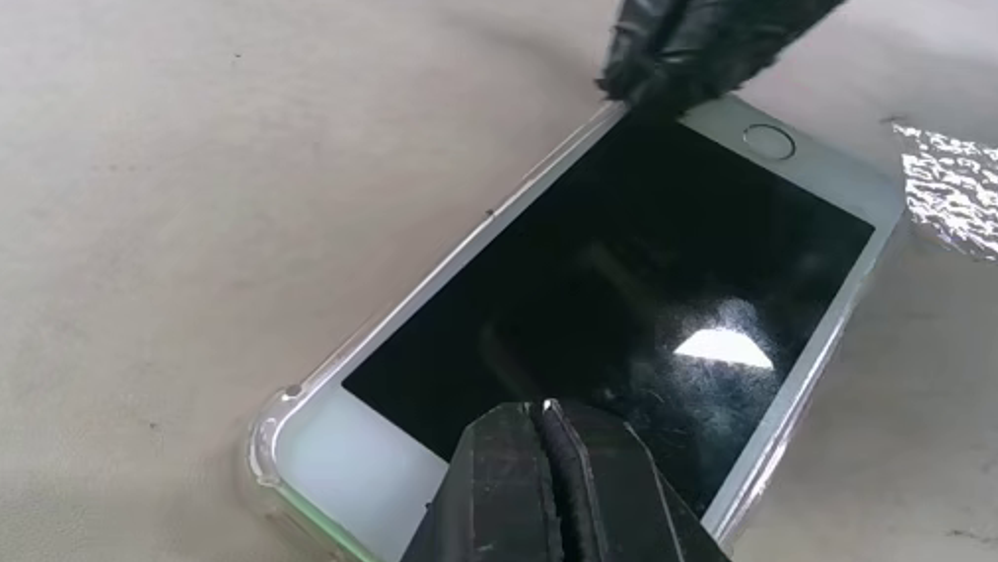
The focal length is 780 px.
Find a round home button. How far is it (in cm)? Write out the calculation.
Position in the image: (766, 139)
Opposite edges: (741, 132), (794, 150)
Size in the image = √((794 − 741)² + (150 − 132)²) = 56 px
True size ≈ 1.2 cm
Distance = focal length × true size ÷ size in the image = 780 × 1.2 ÷ 56 = 16.7 cm
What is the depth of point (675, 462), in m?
0.11
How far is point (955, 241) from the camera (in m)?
0.16
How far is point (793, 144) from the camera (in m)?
0.16
